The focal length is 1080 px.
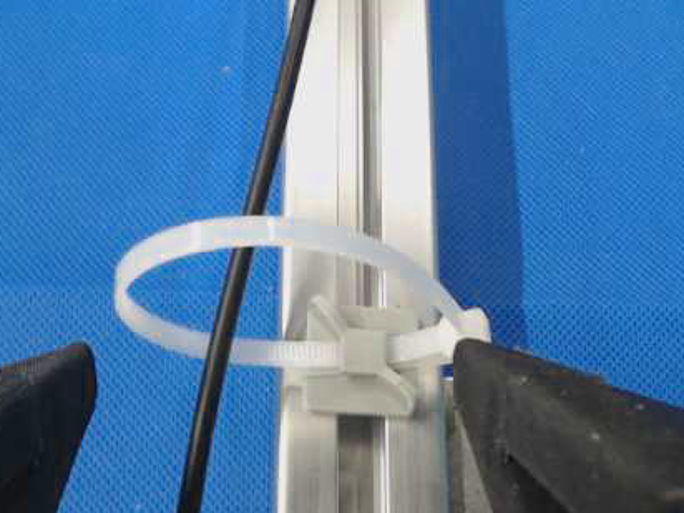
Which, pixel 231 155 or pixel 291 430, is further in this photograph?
pixel 231 155

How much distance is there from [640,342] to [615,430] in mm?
125

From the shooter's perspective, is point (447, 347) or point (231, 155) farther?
point (231, 155)

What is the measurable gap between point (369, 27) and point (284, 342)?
7.6 cm

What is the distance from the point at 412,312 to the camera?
190mm

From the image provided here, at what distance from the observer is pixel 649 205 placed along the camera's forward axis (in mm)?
238

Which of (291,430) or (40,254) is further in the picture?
(40,254)

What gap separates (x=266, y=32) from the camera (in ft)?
0.837

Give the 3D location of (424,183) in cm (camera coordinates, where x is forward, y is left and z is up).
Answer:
(20.4, -1.5, 1.4)

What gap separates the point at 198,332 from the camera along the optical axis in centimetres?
17.5

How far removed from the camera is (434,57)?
0.254 meters

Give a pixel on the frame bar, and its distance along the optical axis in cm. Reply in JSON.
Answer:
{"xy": [367, 107], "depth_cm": 21.6}

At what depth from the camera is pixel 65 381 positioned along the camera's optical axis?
13.9 cm

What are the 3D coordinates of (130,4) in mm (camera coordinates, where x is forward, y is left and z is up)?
(257, 50, 60)

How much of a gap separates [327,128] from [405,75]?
1.9 cm

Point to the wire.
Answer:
(195, 490)

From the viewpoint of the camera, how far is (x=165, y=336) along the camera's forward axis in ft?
0.555

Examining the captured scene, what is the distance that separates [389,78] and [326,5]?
2.3 cm

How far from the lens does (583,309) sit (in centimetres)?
22.5
